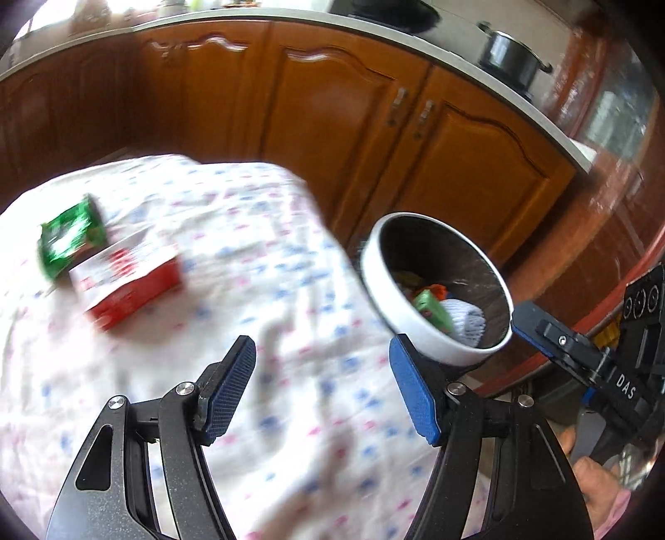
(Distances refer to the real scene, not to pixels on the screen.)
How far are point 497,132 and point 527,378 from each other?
0.533 m

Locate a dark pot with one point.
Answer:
(511, 54)

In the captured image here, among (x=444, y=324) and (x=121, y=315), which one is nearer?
(x=121, y=315)

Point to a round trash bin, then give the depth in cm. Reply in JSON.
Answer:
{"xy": [376, 283], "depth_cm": 21.8}

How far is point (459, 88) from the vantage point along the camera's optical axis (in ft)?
1.282

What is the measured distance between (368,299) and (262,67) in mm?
702

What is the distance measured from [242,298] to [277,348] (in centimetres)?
4.7

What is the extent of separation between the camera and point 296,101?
572 millimetres

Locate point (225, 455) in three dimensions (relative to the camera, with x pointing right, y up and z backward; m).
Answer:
(-0.055, -0.105, -0.113)

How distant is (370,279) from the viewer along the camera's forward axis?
226 mm

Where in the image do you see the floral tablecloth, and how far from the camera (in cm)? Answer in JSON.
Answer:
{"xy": [249, 291], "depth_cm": 19.1}

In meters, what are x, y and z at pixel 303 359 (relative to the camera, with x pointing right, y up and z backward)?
(-0.011, -0.059, -0.168)

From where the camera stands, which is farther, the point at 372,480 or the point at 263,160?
the point at 263,160

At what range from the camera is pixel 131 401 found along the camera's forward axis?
11.2 cm

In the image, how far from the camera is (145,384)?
12.3 centimetres

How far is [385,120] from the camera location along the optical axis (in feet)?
1.700

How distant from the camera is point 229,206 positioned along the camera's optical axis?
0.796 feet

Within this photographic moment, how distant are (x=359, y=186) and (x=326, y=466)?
0.655m

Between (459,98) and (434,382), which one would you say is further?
(459,98)

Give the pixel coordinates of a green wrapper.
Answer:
(69, 237)

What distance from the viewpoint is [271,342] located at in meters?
0.169
